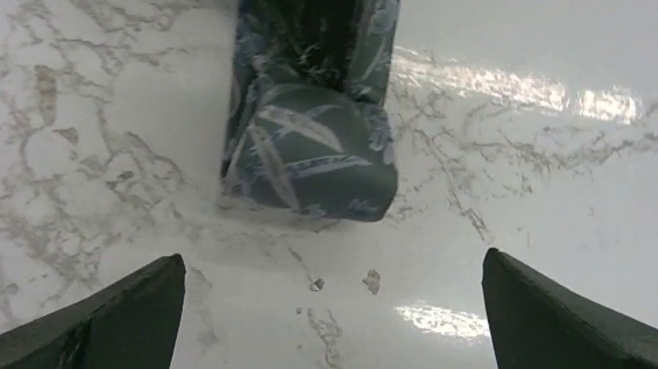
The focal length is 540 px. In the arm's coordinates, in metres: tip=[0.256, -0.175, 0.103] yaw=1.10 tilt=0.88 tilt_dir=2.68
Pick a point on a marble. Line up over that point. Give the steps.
Marble: at (64, 4)
Going straight down, the gripper lands at: (338, 241)
Gap right in the image ≈ -0.121 m
Gap up in the image ≈ 0.107 m
Image right, in the arm's axes = (cos(yaw), sin(yaw)) = (cos(1.10), sin(1.10)) = (0.454, 0.891)
Image up, in the arm's axes = (-sin(yaw), cos(yaw)) = (-0.891, 0.454)
Move = gap right × image right + gap up × image up = -0.121 × (0.454, 0.891) + 0.107 × (-0.891, 0.454) = (-0.150, -0.059) m
Goal = tip + move = (0.256, -0.175) + (-0.150, -0.059) = (0.106, -0.234) m
Distance to move = √((-0.150)² + (-0.059)²) = 0.161 m
Lined up before the move (within 0.02 m)? 0.161 ≥ 0.02, so no
